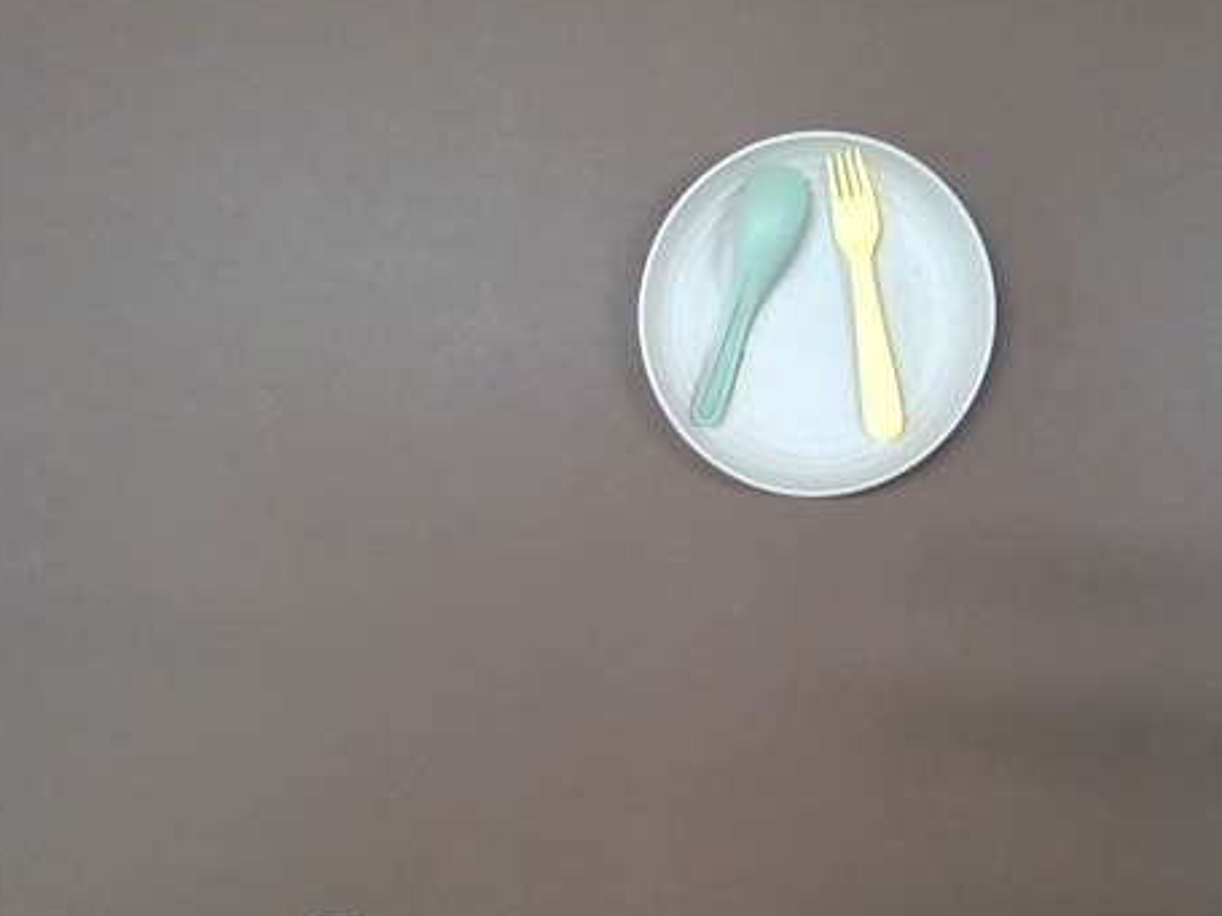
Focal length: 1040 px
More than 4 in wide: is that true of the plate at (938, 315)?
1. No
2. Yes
2.
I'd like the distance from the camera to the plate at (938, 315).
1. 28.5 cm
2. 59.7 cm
2.
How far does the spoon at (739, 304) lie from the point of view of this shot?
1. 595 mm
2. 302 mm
1.
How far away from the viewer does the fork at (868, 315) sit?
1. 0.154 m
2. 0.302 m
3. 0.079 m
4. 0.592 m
4.
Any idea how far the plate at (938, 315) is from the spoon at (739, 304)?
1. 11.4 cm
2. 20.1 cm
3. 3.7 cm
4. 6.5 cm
1.
